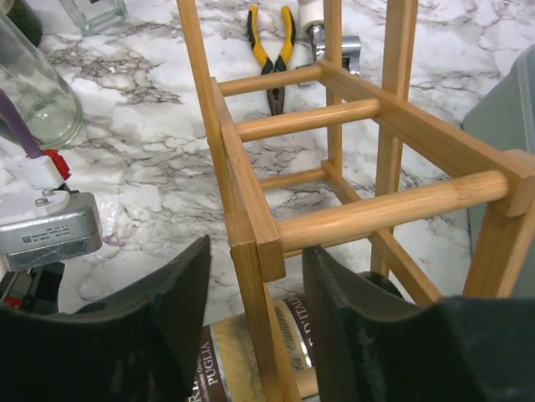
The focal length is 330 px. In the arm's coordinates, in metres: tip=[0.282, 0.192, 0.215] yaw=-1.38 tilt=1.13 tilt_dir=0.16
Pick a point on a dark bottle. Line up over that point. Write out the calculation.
Dark bottle: pixel (17, 17)
Spot straight below the gripper: (257, 246)
Gap right in the picture ≈ -0.248 m
Gap up in the picture ≈ 0.260 m
Picture right, in the arm's axes = (cos(yaw), sin(yaw)) = (cos(-1.38), sin(-1.38)) = (0.190, -0.982)
Picture up, in the arm's axes = (-sin(yaw), cos(yaw)) = (0.982, 0.190)
Move = gap right × picture right + gap up × picture up = -0.248 × (0.190, -0.982) + 0.260 × (0.982, 0.190) = (0.208, 0.293) m
Goal = tip + move = (0.282, 0.192) + (0.208, 0.293) = (0.490, 0.485) m
Length of the move = √(0.208² + 0.293²) = 0.359 m
Lined up before the move (within 0.02 m)? 0.359 ≥ 0.02, so no
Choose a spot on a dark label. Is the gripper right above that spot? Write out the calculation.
Dark label: pixel (209, 389)
Spot straight below the gripper: (257, 246)
Gap right in the picture ≈ -0.029 m
Gap up in the picture ≈ -0.082 m
Picture right, in the arm's axes = (cos(yaw), sin(yaw)) = (cos(-1.38), sin(-1.38)) = (0.190, -0.982)
Picture up, in the arm's axes = (-sin(yaw), cos(yaw)) = (0.982, 0.190)
Move = gap right × picture right + gap up × picture up = -0.029 × (0.190, -0.982) + (-0.082) × (0.982, 0.190) = (-0.086, 0.013) m
Goal = tip + move = (0.282, 0.192) + (-0.086, 0.013) = (0.196, 0.205) m
Length of the move = √((-0.086)² + 0.013²) = 0.087 m
Lined up (within 0.02 m)? 0.087 ≥ 0.02, so no
